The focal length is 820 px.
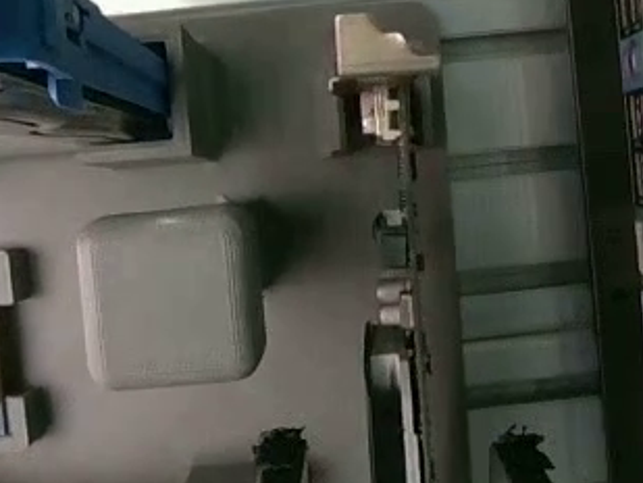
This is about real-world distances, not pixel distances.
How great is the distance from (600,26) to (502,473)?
17.3 centimetres

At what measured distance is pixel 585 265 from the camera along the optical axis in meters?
0.278

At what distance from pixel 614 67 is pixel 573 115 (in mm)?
23

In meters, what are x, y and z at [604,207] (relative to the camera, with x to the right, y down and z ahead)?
(0.092, -0.011, 0.262)

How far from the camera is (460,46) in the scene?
27.4cm

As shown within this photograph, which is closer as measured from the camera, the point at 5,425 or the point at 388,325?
the point at 388,325

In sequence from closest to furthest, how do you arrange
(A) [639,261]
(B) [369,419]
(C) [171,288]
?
(C) [171,288] < (B) [369,419] < (A) [639,261]

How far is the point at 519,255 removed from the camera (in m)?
0.280

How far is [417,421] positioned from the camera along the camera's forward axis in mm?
202

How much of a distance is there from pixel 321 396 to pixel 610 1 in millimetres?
160

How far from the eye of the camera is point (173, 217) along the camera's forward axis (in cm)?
13.5

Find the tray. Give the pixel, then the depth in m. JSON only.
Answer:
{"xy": [294, 259], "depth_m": 0.277}

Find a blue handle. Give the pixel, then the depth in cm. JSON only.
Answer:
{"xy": [19, 30], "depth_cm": 12.2}

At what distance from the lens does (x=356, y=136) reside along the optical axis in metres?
0.238

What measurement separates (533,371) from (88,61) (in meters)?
0.190

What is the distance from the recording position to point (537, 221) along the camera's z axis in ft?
0.913

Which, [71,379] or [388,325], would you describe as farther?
[71,379]

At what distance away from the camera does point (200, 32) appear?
0.891 ft

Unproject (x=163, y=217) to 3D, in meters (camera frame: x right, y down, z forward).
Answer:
(-0.026, -0.004, 0.135)
